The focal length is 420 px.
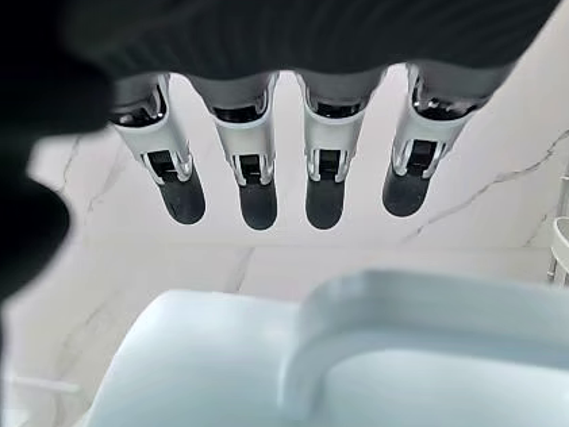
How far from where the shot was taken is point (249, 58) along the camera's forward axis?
2.21 inches

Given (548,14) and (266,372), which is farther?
(266,372)

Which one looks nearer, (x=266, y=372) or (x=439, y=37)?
(x=439, y=37)

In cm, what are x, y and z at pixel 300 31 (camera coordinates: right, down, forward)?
(0.2, -2.3, 5.7)

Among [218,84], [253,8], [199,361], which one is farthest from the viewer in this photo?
[199,361]

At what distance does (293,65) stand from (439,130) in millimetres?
76

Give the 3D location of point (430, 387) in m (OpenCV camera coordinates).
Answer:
(0.040, 0.047, 0.113)

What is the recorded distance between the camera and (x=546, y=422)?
0.374 feet

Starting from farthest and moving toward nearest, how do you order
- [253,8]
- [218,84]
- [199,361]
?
[199,361] > [218,84] > [253,8]

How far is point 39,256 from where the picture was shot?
73mm

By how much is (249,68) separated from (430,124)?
0.085 meters

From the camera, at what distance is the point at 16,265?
0.196ft

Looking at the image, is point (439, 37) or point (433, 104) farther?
point (433, 104)

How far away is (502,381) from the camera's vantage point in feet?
0.385

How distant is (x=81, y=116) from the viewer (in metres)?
0.054

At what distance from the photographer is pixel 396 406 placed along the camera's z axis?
0.110 metres

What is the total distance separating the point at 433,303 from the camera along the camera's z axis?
104mm

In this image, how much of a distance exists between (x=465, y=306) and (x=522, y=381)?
0.035 meters

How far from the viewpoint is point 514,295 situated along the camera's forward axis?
0.353ft

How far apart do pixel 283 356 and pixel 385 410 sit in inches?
1.19

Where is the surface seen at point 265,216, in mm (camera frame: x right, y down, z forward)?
(-8, 2, 181)

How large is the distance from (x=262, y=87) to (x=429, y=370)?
0.280 feet
